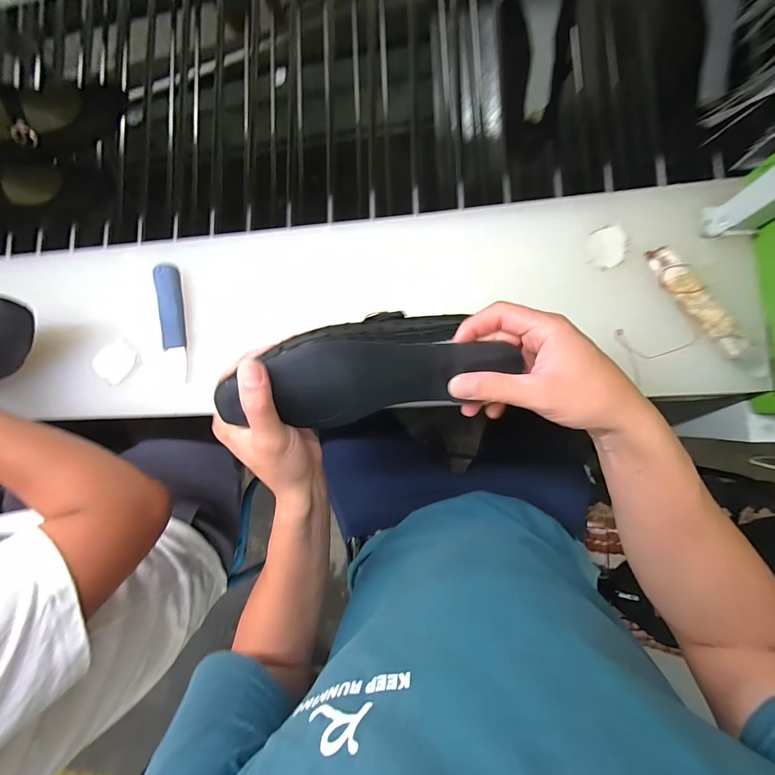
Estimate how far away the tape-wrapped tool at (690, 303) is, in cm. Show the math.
Opposite edges: (652, 250), (742, 356)
Physical size across the view: about 14.7 cm
Size in pixels = sqrt((742 - 652)^2 + (356 - 250)^2) = 139 px
Focal length: about 340 px
Depth = focal length * physical size / size in pixels = 340 * 14.7 / 139 = 36.0 cm
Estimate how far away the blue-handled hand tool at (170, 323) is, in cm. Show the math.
Opposite edges: (164, 263), (180, 383)
Physical size across the view: about 15.9 cm
Size in pixels = sqrt((180 - 164)^2 + (383 - 263)^2) = 121 px
Depth = focal length * physical size / size in pixels = 340 * 15.9 / 121 = 44.7 cm
